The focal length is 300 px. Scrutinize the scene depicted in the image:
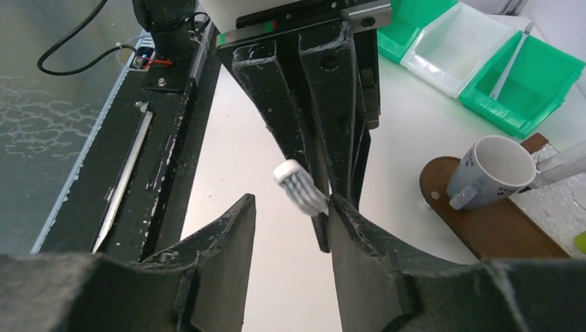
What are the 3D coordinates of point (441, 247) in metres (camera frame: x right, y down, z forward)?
(0.192, 0.107, 0.388)

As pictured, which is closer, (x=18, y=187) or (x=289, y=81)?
(x=289, y=81)

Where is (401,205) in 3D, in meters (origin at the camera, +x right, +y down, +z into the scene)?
(0.148, 0.056, 0.418)

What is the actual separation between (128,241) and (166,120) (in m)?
0.195

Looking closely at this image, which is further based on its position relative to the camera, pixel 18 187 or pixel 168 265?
pixel 18 187

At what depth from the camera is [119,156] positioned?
0.425 m

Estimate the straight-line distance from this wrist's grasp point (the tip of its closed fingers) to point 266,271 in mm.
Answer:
238

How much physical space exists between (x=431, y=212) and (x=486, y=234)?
69mm

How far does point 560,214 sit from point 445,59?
346 mm

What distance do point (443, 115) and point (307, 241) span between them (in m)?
0.335

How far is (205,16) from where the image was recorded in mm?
608

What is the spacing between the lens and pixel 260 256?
36.7cm

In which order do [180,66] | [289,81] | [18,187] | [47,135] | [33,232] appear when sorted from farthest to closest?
1. [180,66]
2. [47,135]
3. [18,187]
4. [33,232]
5. [289,81]

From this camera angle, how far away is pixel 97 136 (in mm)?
441

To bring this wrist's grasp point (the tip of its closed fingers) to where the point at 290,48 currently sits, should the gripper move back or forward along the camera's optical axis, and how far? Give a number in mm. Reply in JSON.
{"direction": "back", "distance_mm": 21}

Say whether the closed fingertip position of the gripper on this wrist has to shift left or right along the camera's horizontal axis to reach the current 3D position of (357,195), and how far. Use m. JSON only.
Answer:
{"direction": "right", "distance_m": 0.041}

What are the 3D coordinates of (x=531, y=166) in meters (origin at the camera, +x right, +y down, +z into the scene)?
(0.263, 0.000, 0.330)

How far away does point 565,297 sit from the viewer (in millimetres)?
32

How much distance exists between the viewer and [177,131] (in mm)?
460

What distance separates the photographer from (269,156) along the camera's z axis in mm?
448

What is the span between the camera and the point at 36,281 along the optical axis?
0.032 metres

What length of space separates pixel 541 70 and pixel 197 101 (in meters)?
0.621

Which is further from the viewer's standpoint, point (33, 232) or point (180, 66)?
point (180, 66)

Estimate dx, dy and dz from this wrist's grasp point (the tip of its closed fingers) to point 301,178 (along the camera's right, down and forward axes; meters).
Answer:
(0.004, -0.013, -0.046)

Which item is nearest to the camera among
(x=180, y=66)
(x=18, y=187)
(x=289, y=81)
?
(x=289, y=81)

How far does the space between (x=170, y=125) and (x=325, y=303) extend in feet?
1.126

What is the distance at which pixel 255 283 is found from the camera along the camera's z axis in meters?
0.351
